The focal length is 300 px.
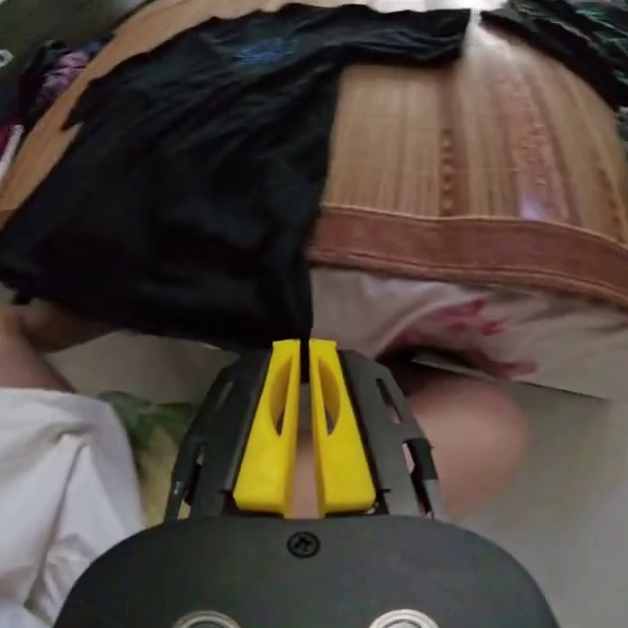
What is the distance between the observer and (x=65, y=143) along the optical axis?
0.493 metres

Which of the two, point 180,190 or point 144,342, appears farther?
point 144,342

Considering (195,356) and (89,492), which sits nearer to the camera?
(89,492)

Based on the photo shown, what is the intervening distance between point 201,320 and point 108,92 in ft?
2.267

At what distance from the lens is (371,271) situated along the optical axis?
10.61 inches

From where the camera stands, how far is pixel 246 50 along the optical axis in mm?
427

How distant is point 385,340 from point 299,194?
17.7 cm

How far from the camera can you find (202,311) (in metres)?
0.335

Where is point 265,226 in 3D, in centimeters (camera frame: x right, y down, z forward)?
(-5.0, -9.0, 30.0)

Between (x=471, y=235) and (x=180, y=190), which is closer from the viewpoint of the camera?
(x=471, y=235)

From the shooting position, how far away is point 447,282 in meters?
0.249

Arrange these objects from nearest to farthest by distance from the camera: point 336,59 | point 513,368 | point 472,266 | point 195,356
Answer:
point 472,266, point 513,368, point 336,59, point 195,356

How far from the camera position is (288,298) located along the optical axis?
29.6 cm

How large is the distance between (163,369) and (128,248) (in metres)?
0.705

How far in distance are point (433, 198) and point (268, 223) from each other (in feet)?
0.567

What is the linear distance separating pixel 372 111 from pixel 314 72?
12.8 centimetres

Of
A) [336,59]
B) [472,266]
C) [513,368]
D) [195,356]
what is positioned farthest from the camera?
[195,356]

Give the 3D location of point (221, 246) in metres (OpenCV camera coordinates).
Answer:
(-0.101, -0.073, 0.311)

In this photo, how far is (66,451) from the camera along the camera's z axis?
0.276 meters

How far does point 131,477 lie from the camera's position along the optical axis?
1.057 feet

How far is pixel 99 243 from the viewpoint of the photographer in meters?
0.367

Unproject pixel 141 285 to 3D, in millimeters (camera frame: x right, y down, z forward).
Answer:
(-234, -37, 364)

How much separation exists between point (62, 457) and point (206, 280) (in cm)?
29.3
